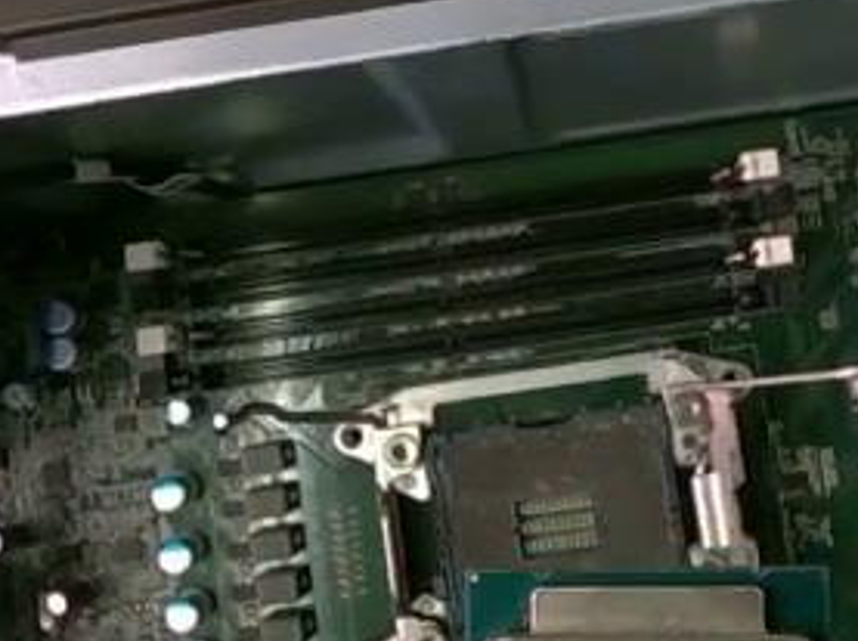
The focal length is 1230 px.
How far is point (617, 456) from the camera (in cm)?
29.6
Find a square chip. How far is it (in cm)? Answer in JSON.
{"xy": [555, 497], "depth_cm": 29.6}
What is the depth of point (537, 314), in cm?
30.2
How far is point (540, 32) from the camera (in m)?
0.16
